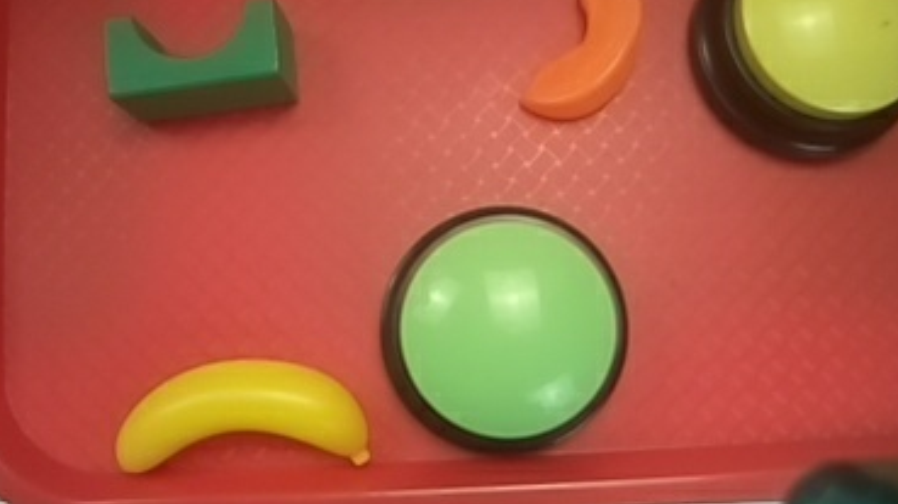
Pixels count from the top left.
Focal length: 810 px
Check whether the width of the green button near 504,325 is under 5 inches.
yes
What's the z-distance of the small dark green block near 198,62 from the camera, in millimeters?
266 millimeters
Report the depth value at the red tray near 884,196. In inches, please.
11.6 inches
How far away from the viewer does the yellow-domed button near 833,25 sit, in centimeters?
26.5 centimeters
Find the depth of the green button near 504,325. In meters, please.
0.258 meters
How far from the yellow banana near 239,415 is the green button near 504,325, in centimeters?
9.3 centimeters
